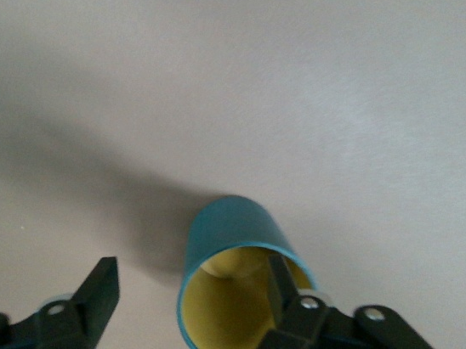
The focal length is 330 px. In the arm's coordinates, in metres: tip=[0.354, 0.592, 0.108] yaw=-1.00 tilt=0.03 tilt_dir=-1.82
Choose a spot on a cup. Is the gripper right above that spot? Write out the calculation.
Cup: at (210, 323)
Going straight down, the gripper lands at: (194, 251)
Error right in the image: about 0.008 m
Error up in the image: about -0.055 m
Image right, in the arm's axes = (cos(yaw), sin(yaw)) = (cos(-1.00), sin(-1.00)) = (0.540, -0.841)
Image up, in the arm's axes = (-sin(yaw), cos(yaw)) = (0.841, 0.540)
Move = error right * image right + error up * image up = 0.008 * (0.540, -0.841) + (-0.055) * (0.841, 0.540) = (-0.042, -0.036) m
Target = tip + move = (0.354, 0.592) + (-0.042, -0.036) = (0.312, 0.556) m
Length of the move = sqrt((-0.042)^2 + (-0.036)^2) = 0.055 m
Lined up (within 0.02 m)? 0.055 >= 0.02, so no
